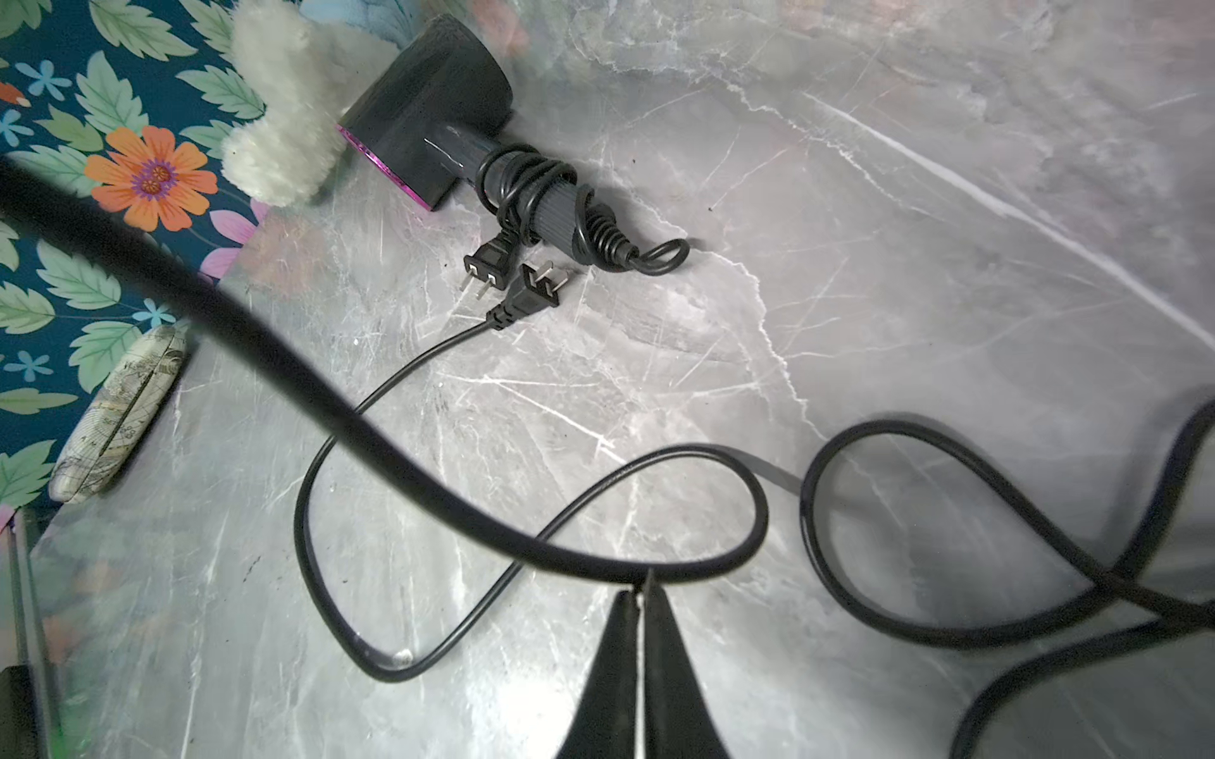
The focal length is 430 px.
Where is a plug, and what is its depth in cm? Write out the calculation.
Position in the image: (487, 267)
Endpoints: (477, 298), (496, 235)
Apparent size = sqrt((496 - 477)**2 + (298 - 235)**2) = 66 px
True size ~ 4.0 cm
Depth = focal length * true size / apparent size = 430 * 4.0 / 66 = 26.1 cm
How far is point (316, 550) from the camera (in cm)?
26.0
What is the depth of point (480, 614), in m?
0.199
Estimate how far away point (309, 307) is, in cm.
37.6
